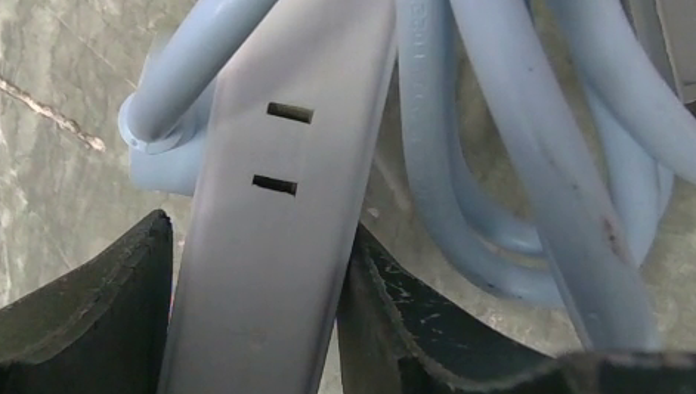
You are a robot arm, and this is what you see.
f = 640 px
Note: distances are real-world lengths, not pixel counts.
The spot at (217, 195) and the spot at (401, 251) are 10 centimeters apart.
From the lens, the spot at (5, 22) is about 25 centimeters away.
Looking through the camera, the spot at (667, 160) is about 9 centimeters away.
